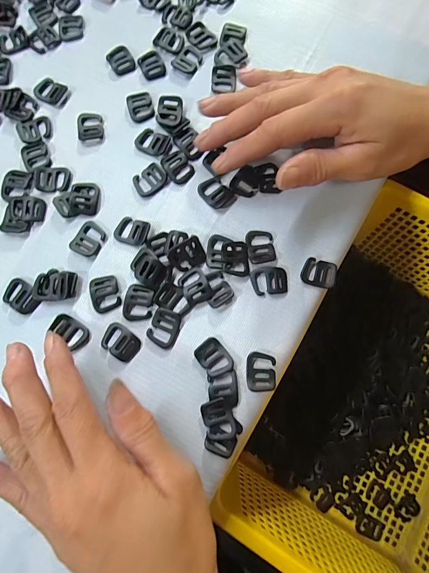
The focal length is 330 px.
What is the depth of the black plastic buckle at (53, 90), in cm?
24.5
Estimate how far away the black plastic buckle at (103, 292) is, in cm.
21.4
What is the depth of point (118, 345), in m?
0.205
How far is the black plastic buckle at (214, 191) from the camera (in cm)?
22.8
